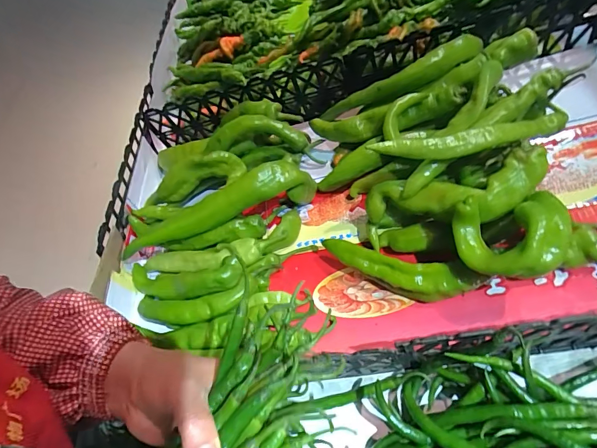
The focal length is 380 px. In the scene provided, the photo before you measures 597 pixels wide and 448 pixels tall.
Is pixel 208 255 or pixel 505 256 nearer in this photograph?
pixel 505 256

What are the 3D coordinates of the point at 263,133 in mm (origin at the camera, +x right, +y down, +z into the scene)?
(-59, -151, 643)

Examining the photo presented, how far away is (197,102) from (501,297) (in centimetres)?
56.6

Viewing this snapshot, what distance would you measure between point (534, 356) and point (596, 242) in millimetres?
140

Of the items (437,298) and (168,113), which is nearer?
(437,298)

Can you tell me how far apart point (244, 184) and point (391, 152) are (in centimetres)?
20.8

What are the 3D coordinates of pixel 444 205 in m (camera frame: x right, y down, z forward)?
(0.169, -0.022, 0.445)

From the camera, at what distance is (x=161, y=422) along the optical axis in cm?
28.4

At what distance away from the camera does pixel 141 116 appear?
71.5 cm

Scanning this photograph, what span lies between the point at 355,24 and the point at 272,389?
683 millimetres

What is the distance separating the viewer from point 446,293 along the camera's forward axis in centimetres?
44.6

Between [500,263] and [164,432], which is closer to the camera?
[164,432]

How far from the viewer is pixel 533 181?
1.368ft

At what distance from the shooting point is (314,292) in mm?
528

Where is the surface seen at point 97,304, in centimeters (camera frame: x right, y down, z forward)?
(-17.6, 7.0, 34.1)

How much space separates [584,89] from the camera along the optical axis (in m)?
0.556

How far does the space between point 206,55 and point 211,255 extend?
0.559m

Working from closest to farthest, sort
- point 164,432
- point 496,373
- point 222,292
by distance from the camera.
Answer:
point 164,432 → point 496,373 → point 222,292

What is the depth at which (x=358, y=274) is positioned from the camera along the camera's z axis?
0.522 meters

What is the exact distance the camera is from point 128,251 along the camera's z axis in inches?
22.90

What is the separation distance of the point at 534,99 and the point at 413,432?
15.41 inches

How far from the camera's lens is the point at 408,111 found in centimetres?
54.3

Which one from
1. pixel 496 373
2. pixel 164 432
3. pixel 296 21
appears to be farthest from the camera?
pixel 296 21
